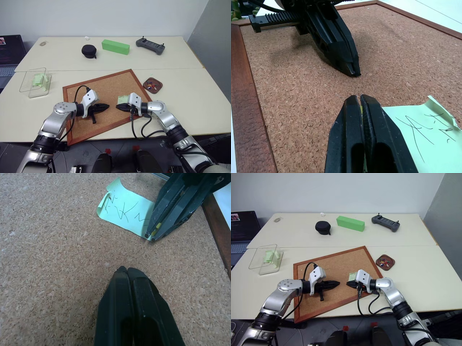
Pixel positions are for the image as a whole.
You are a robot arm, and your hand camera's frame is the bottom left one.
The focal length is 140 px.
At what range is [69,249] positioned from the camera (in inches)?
4.48

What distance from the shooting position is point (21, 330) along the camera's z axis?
82 mm

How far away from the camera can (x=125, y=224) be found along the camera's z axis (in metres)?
0.13

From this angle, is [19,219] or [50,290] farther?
[19,219]

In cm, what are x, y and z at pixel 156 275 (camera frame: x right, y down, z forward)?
(3.1, 1.1, 10.8)

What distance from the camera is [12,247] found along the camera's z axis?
0.11 metres

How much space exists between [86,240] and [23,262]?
0.05 metres

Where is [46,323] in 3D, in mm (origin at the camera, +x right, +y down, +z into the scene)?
(-42, 38, 85)

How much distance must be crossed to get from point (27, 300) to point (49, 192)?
4.53 inches

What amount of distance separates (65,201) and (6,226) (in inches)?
2.29

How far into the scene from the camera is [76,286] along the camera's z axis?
0.323ft

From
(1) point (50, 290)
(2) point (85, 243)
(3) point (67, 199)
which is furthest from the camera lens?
(3) point (67, 199)

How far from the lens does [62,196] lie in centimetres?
14.9

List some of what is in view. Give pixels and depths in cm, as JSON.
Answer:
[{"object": "tiny yellow pushpin", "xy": [157, 226], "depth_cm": 11.9}]

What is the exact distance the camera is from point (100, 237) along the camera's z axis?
0.404 ft

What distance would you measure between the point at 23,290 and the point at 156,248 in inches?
4.14

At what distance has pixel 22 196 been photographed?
0.476 ft

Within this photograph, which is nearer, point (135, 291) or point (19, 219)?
point (135, 291)
